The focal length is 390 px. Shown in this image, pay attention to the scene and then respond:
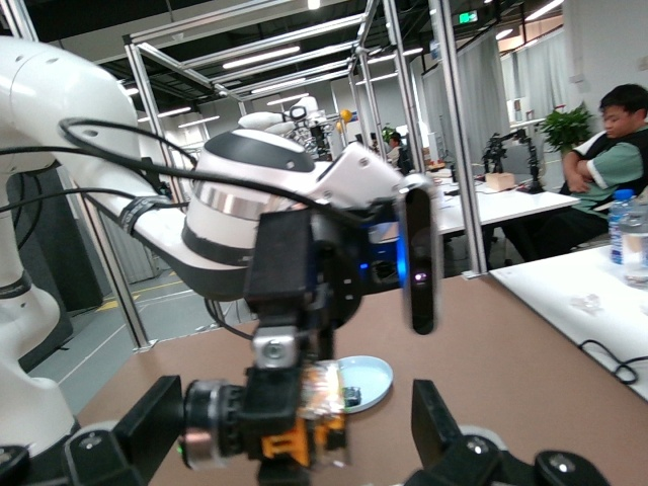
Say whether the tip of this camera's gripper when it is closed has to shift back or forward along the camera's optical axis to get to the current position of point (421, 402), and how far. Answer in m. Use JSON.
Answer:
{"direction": "back", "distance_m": 0.033}

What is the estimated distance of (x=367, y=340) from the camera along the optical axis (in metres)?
1.025

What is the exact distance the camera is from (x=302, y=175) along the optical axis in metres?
0.306

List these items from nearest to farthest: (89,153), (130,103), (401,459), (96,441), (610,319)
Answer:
(96,441) < (89,153) < (130,103) < (401,459) < (610,319)

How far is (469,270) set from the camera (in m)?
1.302

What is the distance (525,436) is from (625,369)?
26.0cm

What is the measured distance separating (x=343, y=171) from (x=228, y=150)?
91mm

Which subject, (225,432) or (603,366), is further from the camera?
(603,366)

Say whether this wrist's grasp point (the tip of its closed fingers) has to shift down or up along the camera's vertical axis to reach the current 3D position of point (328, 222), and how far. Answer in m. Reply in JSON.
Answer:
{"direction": "up", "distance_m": 0.076}

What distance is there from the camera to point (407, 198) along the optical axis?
265mm

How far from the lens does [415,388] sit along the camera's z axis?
0.142 meters

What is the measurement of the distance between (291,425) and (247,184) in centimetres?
17.2

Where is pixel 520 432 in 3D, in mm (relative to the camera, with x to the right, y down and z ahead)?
(315, 305, 629)

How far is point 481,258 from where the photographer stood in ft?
4.136

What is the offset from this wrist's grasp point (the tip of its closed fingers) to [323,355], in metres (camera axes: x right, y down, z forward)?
(0.009, 0.016, 0.102)

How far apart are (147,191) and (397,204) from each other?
0.261 metres

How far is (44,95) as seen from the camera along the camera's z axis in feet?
1.262

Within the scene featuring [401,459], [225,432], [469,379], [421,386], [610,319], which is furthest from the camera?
[610,319]

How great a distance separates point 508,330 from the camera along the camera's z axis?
0.921 metres

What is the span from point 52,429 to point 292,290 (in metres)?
0.647

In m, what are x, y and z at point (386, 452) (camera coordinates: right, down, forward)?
(0.100, 0.348, 0.653)

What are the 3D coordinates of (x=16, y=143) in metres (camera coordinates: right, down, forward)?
(-0.340, -0.111, 0.426)

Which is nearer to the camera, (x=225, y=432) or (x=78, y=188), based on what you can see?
(x=225, y=432)

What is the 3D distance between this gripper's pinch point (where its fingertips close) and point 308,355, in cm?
6.6

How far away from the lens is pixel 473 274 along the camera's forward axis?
4.189 feet

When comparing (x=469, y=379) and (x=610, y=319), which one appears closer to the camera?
(x=469, y=379)

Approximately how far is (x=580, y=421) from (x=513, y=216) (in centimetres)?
155.1
